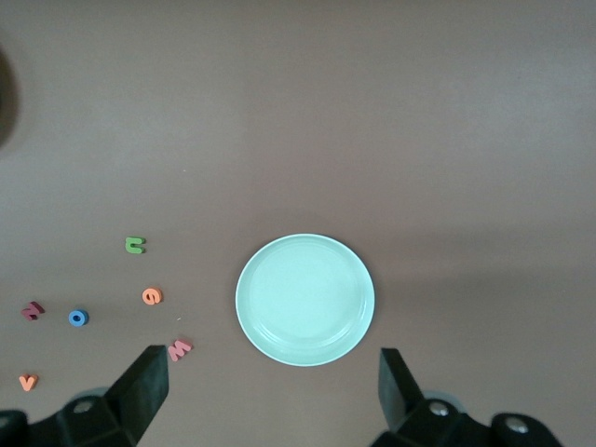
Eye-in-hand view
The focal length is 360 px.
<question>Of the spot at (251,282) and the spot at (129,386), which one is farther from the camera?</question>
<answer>spot at (251,282)</answer>
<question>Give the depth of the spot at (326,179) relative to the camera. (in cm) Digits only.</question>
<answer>51.2</answer>
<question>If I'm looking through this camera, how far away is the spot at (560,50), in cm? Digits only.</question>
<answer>48.2</answer>
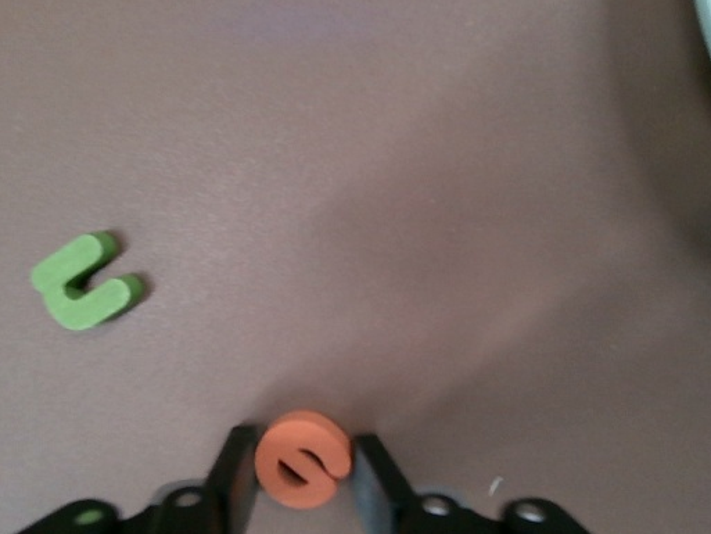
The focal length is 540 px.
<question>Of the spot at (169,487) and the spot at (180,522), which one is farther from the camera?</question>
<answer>spot at (169,487)</answer>
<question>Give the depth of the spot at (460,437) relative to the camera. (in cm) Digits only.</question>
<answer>15.2</answer>
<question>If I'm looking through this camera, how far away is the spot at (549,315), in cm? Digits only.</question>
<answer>14.6</answer>
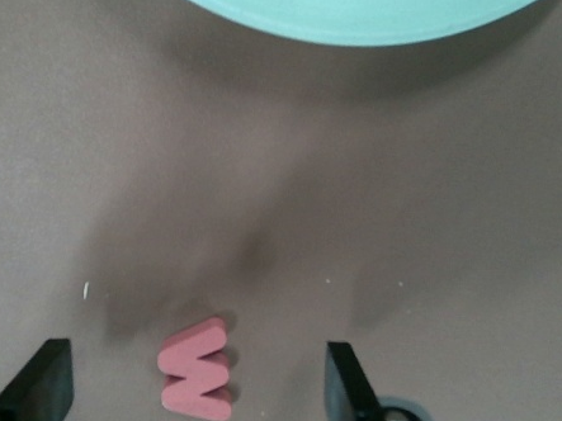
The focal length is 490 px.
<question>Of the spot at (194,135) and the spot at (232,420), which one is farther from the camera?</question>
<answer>spot at (232,420)</answer>
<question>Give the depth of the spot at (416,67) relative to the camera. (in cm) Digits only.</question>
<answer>16.3</answer>
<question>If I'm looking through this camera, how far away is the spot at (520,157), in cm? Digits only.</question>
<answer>17.6</answer>
